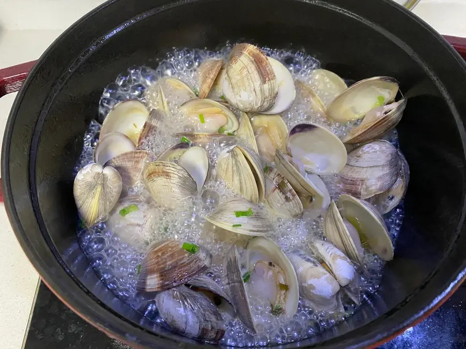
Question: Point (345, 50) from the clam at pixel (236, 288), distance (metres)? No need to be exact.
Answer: My estimate is 0.21 m.

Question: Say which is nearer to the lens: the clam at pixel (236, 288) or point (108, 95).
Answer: Closer: the clam at pixel (236, 288)

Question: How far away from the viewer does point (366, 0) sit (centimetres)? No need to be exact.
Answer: The depth is 33 cm.

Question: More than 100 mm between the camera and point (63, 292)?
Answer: Yes

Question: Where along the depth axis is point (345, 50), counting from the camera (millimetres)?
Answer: 374 mm, roughly.

